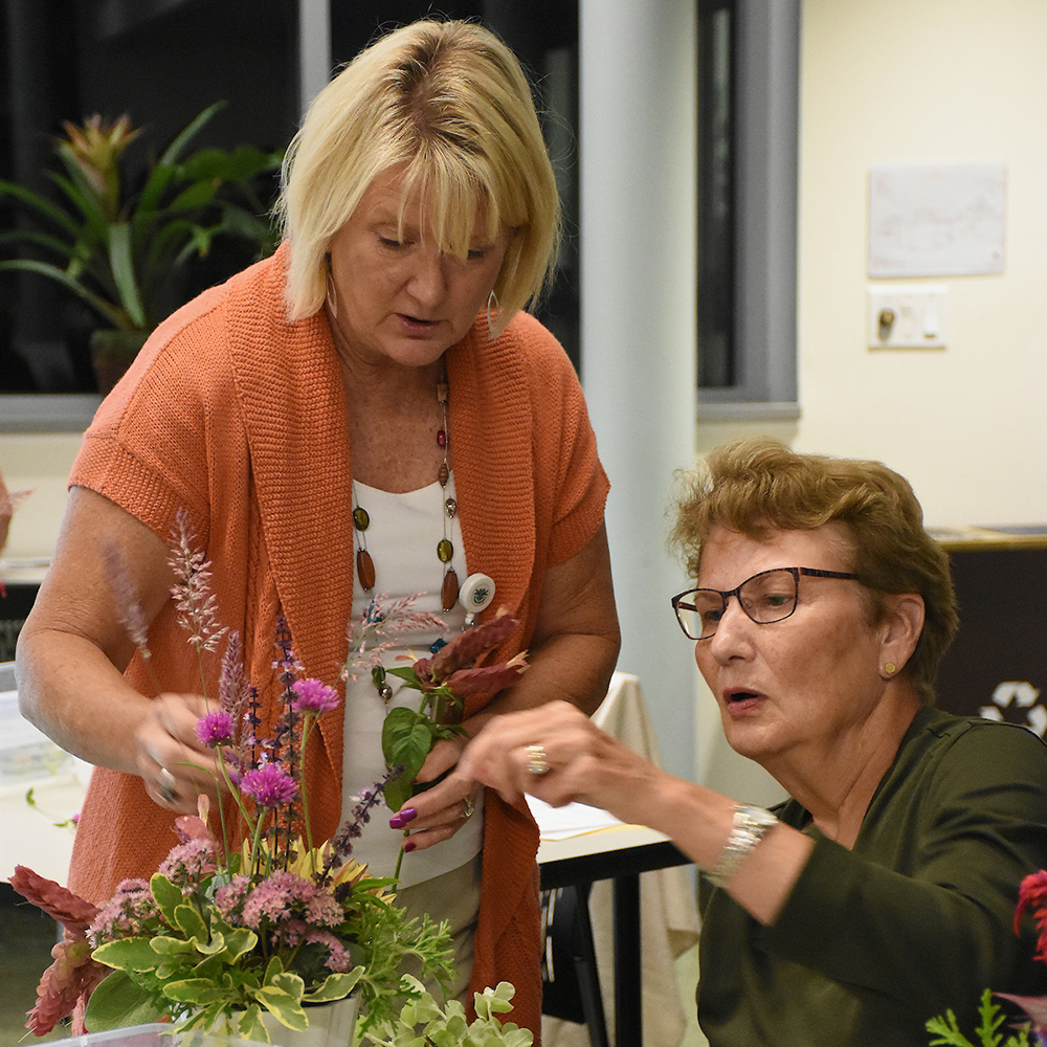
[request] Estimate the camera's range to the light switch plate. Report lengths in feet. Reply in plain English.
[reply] Looks like 11.0 ft.
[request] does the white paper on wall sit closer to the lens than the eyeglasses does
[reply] nope
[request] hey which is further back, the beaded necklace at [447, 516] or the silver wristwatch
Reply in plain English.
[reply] The beaded necklace is further away.
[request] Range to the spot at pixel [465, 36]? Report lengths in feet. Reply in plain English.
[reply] 4.8 ft or so.
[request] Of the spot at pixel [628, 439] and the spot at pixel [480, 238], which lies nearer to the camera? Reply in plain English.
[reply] The closer one is the spot at pixel [480, 238].
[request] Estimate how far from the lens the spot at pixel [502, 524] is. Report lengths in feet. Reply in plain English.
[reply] Looks like 5.0 ft.
